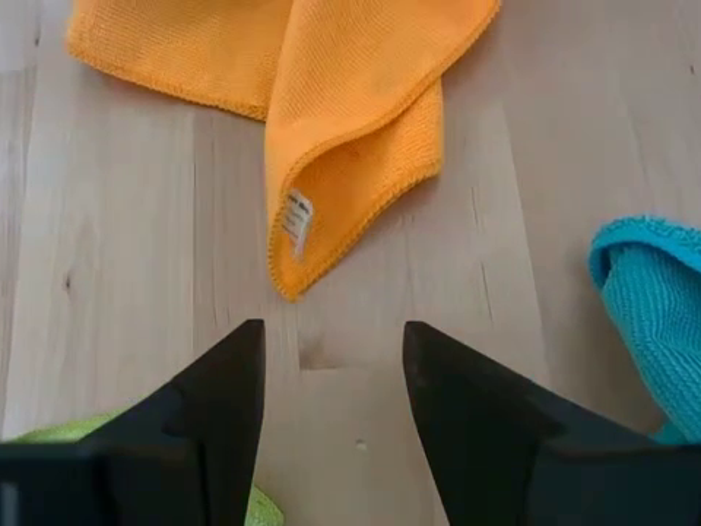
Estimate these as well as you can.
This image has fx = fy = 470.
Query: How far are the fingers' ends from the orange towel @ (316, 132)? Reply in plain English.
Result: I estimate 4 in.
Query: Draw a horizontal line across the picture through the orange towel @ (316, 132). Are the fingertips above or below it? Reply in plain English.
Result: In the picture, the fingertips are below the orange towel @ (316, 132).
